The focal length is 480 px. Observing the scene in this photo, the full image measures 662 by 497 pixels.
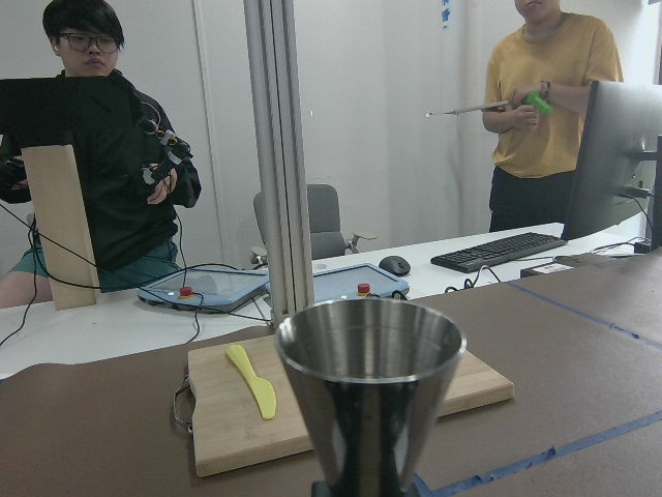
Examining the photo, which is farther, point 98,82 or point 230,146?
point 230,146

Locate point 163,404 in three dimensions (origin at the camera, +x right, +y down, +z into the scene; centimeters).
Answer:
(-19.0, 17.3, 54.4)

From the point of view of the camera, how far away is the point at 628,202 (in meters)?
1.139

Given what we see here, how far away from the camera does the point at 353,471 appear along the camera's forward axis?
0.611 feet

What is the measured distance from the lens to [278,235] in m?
0.684

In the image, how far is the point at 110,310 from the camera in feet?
3.821

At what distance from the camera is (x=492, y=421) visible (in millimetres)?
479

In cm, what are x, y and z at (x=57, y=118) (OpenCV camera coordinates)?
(-62.8, -30.4, 109.9)

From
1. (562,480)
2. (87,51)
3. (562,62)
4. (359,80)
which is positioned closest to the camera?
(562,480)

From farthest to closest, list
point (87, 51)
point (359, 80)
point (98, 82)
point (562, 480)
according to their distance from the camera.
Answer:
point (359, 80), point (87, 51), point (98, 82), point (562, 480)

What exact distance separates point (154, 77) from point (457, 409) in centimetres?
229.1

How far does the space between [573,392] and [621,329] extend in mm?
201

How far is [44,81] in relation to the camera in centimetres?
107.3

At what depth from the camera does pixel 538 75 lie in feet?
5.575

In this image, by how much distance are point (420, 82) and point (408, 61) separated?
0.140 metres

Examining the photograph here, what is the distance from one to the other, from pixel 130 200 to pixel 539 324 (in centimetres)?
124.1

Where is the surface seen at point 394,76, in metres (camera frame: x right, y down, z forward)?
(0.362, -1.007, 2.767)

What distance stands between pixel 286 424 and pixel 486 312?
1.336 feet

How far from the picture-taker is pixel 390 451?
0.597 feet

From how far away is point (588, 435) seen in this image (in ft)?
1.476

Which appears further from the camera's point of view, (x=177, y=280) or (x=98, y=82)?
(x=177, y=280)

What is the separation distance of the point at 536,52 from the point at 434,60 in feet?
4.000

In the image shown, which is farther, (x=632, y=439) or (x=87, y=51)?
(x=87, y=51)
